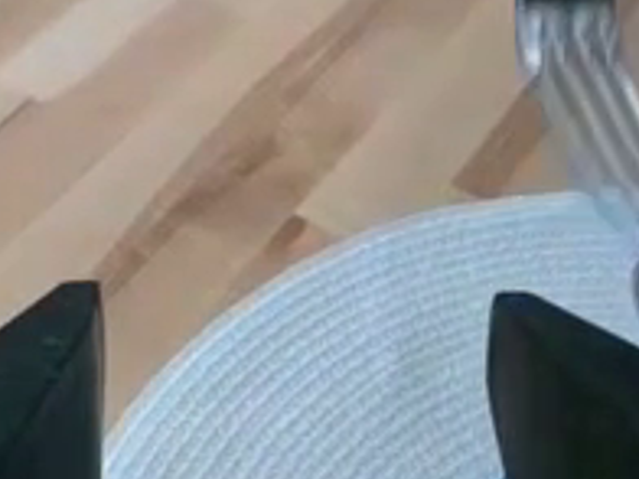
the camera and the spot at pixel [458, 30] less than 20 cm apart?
no
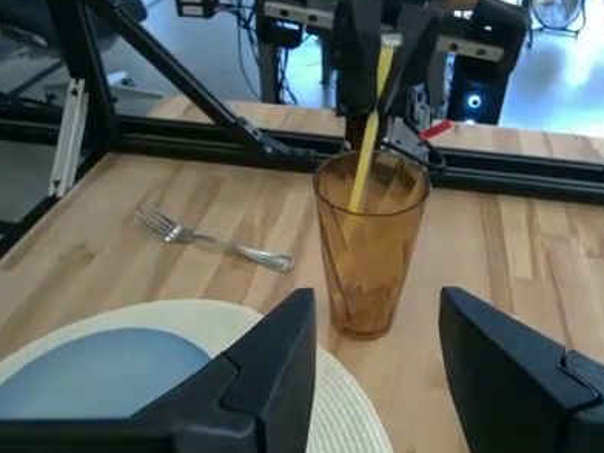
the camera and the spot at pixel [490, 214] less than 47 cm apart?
no
